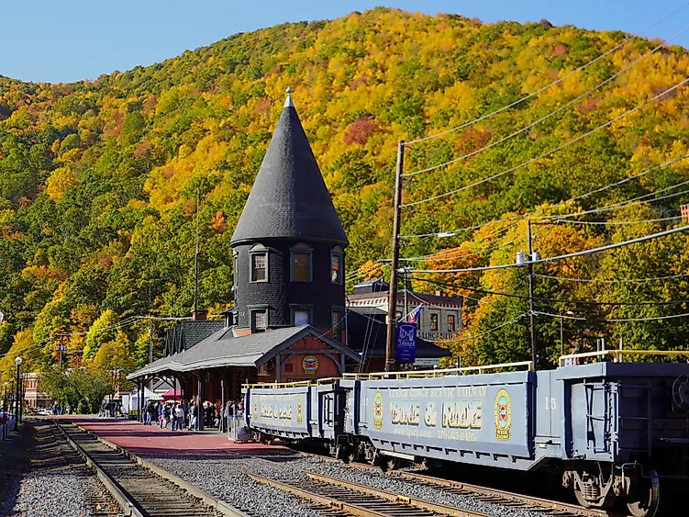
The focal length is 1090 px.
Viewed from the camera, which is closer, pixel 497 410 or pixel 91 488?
pixel 497 410

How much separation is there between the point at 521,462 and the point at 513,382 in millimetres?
1297

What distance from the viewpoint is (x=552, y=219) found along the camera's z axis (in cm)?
7057

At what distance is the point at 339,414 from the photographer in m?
27.9

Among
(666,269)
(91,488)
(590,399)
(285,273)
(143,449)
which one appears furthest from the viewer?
(666,269)

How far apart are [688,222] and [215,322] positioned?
109 ft

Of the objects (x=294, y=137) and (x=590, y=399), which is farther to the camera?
(x=294, y=137)

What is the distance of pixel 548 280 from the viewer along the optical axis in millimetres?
69937

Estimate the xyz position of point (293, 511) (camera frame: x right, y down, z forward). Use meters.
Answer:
(-0.83, 4.05, 17.45)

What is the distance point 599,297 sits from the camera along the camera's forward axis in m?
67.4

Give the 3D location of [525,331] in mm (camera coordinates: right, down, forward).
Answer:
(11488, 4666, 69172)

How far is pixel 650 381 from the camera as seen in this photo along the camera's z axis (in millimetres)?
15345

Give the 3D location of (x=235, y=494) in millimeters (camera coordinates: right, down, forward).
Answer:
(-2019, 4361, 20076)

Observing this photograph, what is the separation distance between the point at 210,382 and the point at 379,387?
1234 inches

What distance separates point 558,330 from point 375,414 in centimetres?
4522

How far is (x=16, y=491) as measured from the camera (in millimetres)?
22360

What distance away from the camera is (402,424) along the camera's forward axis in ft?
75.1

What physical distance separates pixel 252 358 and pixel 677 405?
86.5ft

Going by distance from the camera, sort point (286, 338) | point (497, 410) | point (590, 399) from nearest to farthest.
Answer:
1. point (590, 399)
2. point (497, 410)
3. point (286, 338)

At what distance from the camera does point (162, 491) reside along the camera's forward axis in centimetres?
2108

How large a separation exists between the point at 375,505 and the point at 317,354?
25.4 metres

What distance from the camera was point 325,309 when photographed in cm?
5034

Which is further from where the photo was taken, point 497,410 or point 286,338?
point 286,338
